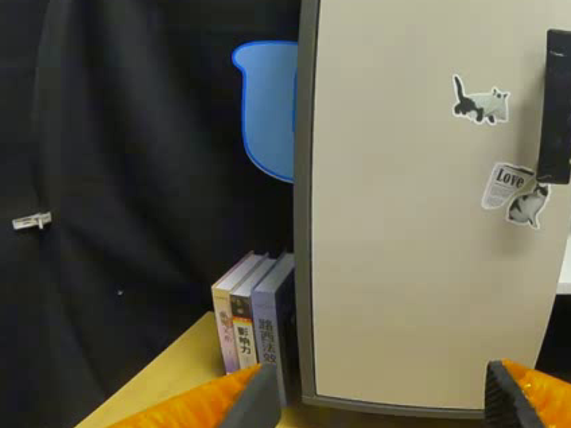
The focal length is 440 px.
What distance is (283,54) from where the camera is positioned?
752 millimetres

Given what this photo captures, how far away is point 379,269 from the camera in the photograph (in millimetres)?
419

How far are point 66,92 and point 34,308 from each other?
55.7cm

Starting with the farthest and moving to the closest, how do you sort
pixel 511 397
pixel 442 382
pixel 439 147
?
pixel 442 382, pixel 439 147, pixel 511 397

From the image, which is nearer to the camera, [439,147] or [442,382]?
[439,147]

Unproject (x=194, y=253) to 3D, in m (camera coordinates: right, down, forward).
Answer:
(-0.207, 0.103, 0.955)

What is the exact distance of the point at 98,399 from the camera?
3.466 feet

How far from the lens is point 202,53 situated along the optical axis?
792 millimetres

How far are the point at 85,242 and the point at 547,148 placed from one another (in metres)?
0.985

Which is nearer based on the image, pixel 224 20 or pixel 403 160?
pixel 403 160

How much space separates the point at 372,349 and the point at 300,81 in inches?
12.99

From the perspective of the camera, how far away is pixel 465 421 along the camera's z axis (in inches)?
22.07

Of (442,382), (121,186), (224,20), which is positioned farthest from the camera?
(121,186)

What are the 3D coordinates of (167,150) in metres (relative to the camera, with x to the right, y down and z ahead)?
(-0.252, -0.145, 0.877)

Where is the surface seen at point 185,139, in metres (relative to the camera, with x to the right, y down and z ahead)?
(-0.211, -0.168, 0.861)

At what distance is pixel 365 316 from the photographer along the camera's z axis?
44.2 centimetres

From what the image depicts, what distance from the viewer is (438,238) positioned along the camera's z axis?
389 millimetres

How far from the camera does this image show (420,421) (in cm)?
58.0

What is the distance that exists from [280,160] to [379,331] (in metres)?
0.470

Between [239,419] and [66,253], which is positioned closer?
[239,419]

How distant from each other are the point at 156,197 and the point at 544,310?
78.6cm

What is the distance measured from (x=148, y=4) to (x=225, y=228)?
56.4 cm

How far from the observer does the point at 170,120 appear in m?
0.853
